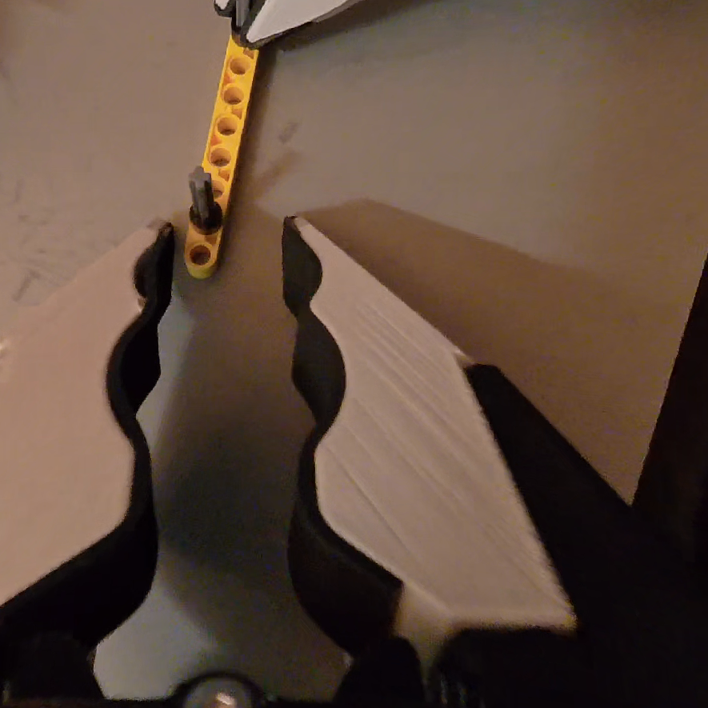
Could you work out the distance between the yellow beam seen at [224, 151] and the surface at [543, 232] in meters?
~0.078 m

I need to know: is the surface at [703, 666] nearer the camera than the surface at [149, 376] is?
yes

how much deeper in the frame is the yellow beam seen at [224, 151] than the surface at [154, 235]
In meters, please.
~0.027 m

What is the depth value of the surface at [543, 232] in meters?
~0.162 m

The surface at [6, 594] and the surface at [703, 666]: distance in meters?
~0.067 m

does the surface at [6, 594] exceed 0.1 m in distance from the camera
no

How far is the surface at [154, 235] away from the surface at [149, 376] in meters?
~0.033 m

